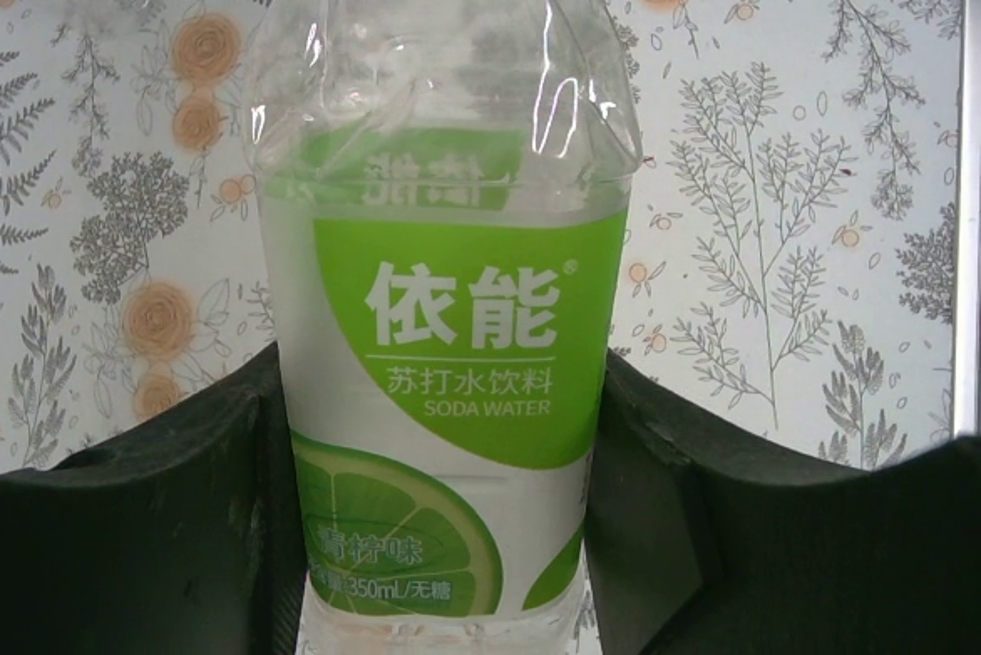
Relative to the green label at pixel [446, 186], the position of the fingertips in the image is lower.
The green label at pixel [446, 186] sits 0.072 metres from the gripper's fingertips.
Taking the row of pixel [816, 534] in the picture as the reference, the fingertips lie above it.
